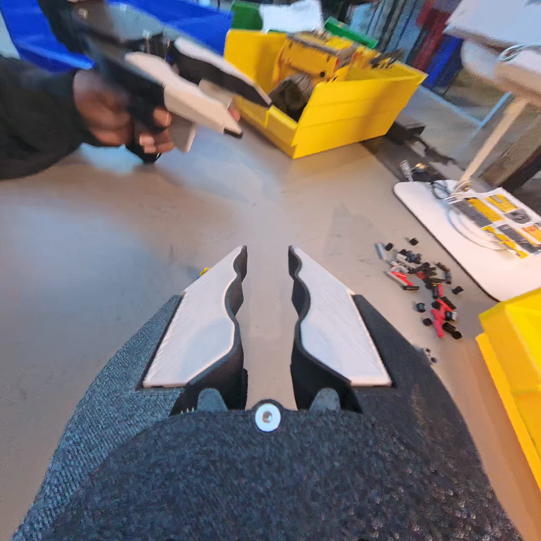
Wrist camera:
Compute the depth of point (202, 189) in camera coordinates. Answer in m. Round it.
approx. 0.29 metres
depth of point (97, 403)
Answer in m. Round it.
approx. 0.06 metres
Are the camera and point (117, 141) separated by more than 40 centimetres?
no
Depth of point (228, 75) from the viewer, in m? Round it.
approx. 0.22 metres
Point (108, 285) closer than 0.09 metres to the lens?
no
